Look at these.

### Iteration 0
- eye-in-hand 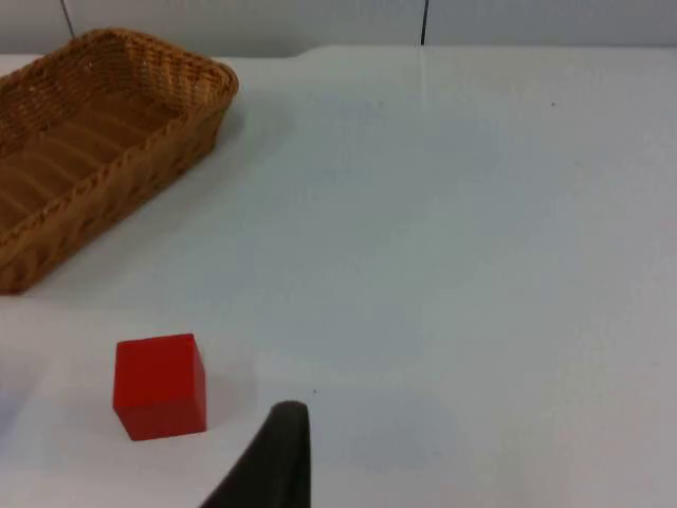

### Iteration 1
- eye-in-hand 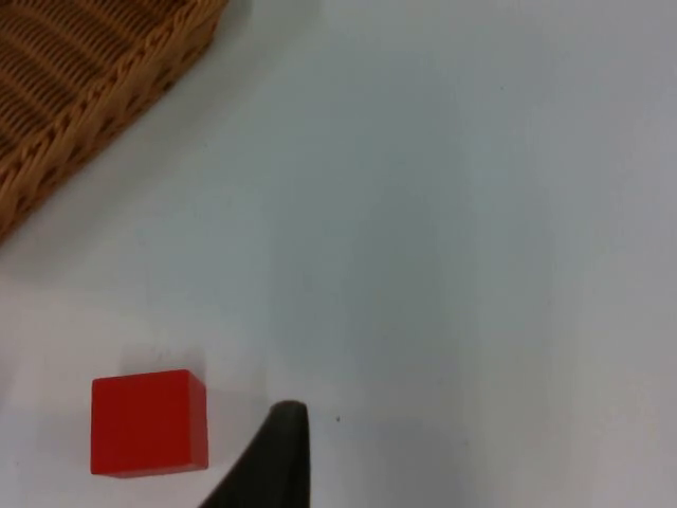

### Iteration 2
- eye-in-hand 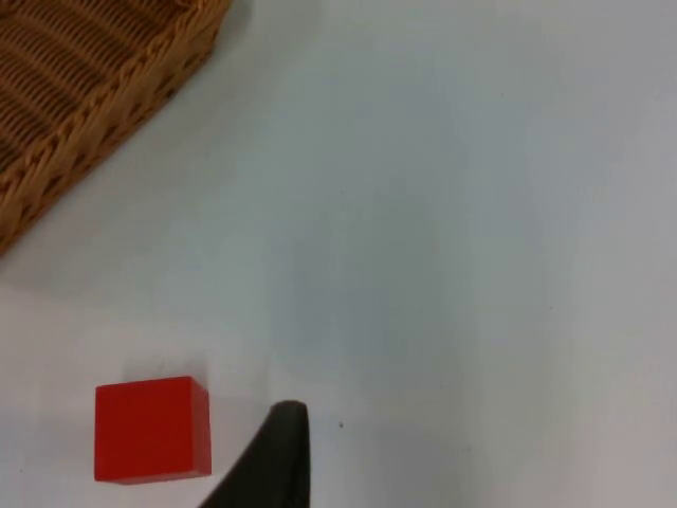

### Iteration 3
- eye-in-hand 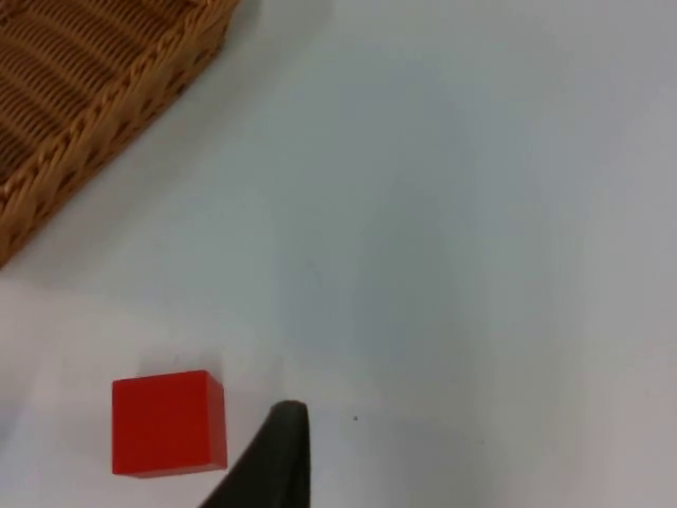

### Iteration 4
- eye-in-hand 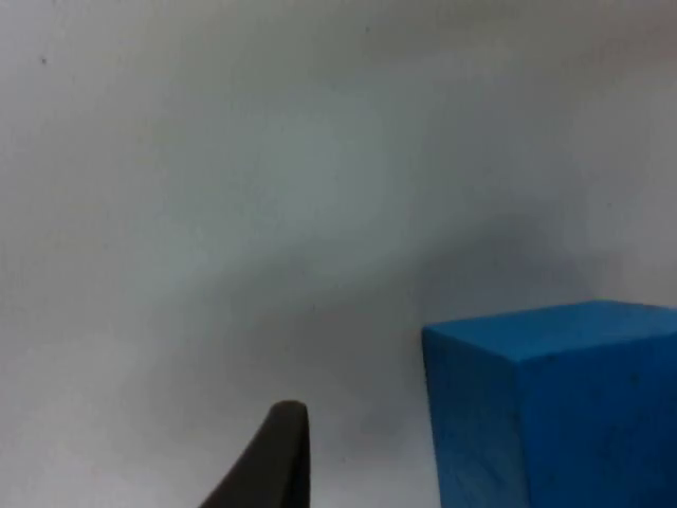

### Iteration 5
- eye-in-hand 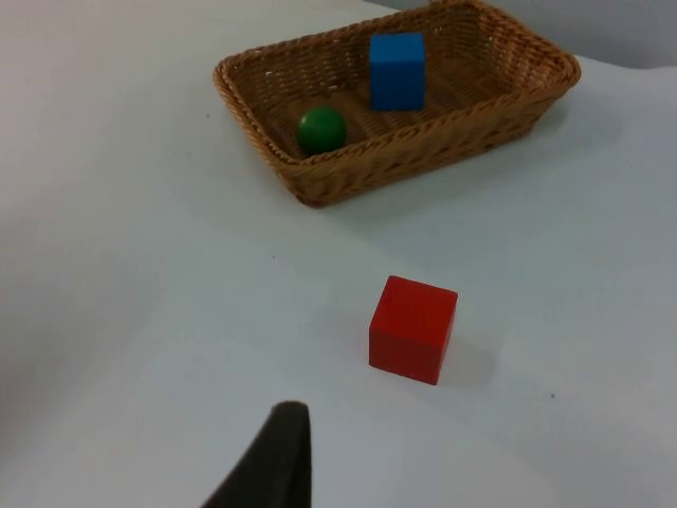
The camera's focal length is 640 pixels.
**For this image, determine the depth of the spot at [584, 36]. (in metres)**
0.726

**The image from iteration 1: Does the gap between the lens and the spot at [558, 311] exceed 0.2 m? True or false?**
True

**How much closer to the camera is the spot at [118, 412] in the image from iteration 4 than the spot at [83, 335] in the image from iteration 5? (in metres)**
0.333

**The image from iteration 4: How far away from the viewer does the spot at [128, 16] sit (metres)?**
0.148

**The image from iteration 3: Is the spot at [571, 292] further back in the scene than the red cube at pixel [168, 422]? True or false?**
True

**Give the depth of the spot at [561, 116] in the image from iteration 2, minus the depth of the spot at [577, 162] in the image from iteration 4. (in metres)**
0.280

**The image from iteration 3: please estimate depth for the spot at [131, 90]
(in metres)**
0.382

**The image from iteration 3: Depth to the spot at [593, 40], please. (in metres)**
0.465

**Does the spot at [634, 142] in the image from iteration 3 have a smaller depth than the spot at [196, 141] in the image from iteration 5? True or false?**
True

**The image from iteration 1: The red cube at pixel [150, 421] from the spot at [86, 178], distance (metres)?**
0.188

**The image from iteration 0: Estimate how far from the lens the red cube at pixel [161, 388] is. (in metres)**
0.393

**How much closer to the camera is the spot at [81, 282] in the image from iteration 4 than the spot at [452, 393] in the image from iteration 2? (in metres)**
0.234

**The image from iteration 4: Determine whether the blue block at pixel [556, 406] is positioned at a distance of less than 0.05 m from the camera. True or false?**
False

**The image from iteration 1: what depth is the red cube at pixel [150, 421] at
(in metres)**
0.324

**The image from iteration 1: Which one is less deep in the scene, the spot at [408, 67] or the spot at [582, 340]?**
spot at [582, 340]

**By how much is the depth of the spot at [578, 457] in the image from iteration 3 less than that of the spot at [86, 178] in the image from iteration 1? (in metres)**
0.071

